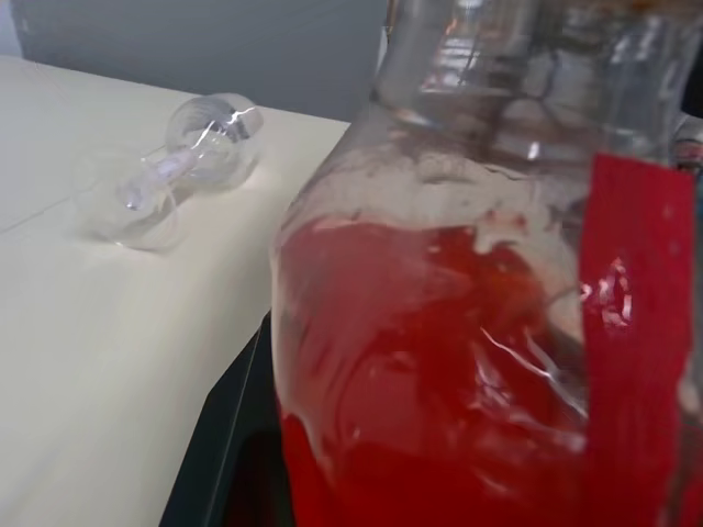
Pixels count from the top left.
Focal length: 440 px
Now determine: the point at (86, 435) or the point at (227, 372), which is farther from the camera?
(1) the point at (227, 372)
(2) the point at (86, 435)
2

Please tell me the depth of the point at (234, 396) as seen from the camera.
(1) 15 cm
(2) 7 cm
2

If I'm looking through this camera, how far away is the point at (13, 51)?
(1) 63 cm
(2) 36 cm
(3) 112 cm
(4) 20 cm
1

